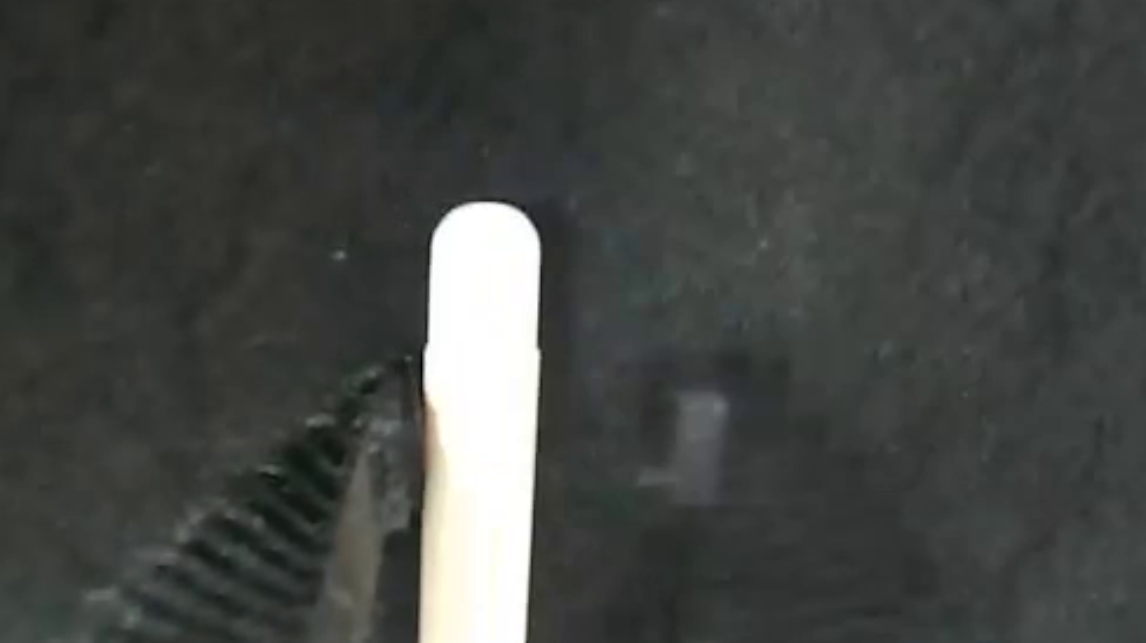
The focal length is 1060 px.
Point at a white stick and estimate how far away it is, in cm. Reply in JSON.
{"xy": [477, 475], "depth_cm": 12.7}
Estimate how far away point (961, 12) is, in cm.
12.3
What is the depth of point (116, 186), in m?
0.115
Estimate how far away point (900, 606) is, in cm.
9.4
